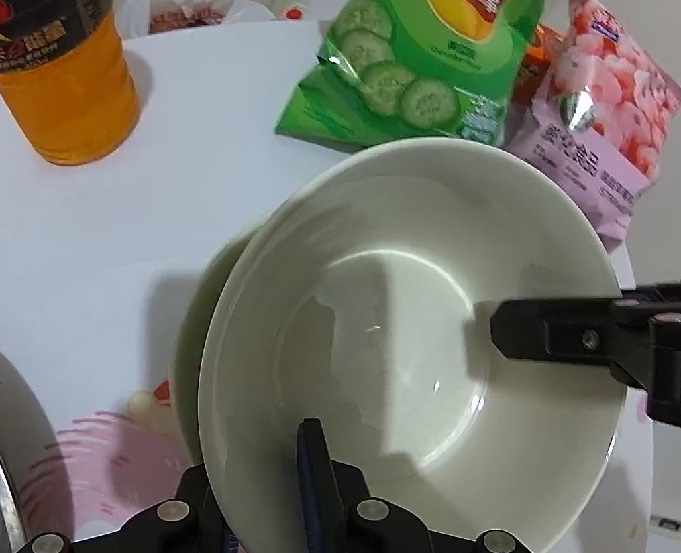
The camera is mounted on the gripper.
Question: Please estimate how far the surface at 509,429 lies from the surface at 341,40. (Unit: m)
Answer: 0.179 metres or so.

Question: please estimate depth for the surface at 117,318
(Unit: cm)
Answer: Close to 17.8 centimetres.

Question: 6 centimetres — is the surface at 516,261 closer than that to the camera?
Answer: no

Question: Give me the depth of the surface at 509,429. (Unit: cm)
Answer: Somewhere near 13.1 centimetres.

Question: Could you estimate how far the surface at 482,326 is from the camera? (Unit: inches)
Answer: That's 5.7 inches.

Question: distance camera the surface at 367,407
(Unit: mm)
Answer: About 134 millimetres.

